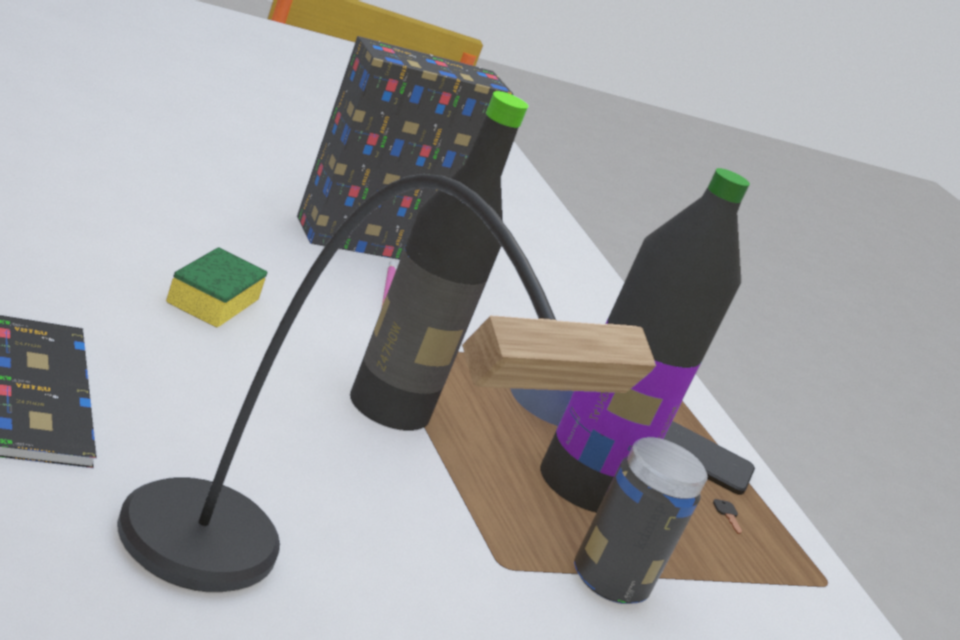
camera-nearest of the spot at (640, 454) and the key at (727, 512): The spot at (640, 454).
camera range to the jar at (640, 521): 3 feet.
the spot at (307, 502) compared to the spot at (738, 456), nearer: The spot at (307, 502).
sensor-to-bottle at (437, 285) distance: 4 feet.
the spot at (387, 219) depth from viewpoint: 5 feet.
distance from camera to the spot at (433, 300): 4 feet.
